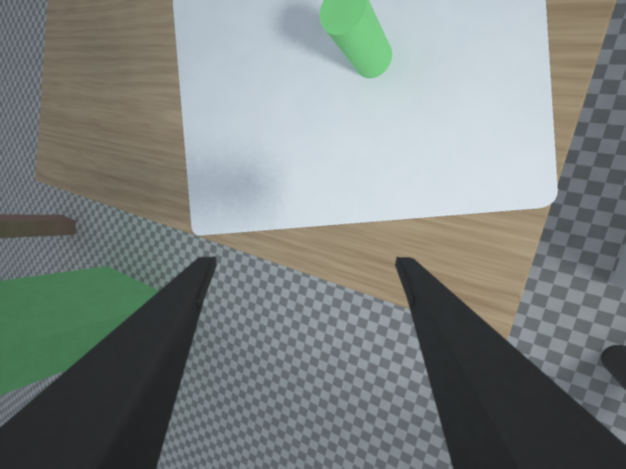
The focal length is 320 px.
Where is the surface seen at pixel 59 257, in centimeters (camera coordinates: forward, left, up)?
(216.1, 171.4, -15.6)

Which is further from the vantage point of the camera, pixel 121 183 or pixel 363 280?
pixel 121 183

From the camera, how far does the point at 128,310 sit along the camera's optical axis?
1.456 metres

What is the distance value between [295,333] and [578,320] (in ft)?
3.203

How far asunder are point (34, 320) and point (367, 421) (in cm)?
135.2

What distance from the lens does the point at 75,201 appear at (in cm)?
204.7

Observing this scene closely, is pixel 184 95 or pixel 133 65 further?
pixel 133 65

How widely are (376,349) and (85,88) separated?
114.8cm

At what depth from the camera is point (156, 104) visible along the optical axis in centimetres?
42.1

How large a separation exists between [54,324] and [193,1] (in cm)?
136.2

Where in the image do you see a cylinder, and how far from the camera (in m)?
(357, 35), 0.228 m

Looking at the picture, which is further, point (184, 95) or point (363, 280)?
point (184, 95)

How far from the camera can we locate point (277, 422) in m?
1.436

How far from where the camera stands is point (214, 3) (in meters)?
0.370

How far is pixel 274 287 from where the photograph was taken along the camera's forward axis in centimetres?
140.8

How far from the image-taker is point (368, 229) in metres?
0.303

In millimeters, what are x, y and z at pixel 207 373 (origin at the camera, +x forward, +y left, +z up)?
(1612, 533, -700)

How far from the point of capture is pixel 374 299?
121.1 cm
